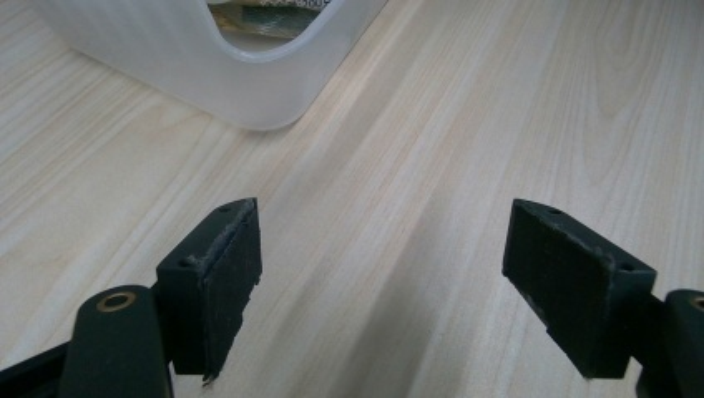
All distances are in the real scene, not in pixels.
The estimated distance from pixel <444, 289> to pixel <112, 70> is 18.1 centimetres.
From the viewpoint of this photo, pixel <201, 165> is 15.3 centimetres away.
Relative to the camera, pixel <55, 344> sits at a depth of 12.0 centimetres.
